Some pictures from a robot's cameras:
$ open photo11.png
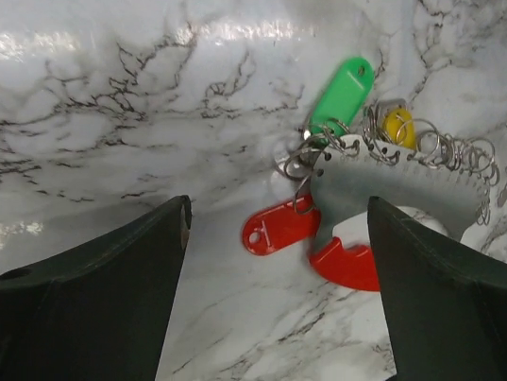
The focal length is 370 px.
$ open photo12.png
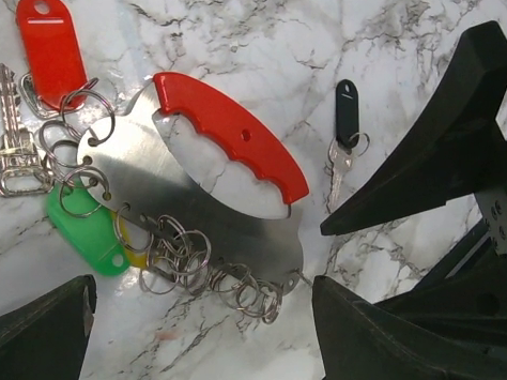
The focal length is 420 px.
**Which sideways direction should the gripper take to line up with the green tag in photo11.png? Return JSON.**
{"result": "right"}

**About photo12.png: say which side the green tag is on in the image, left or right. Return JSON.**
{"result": "left"}

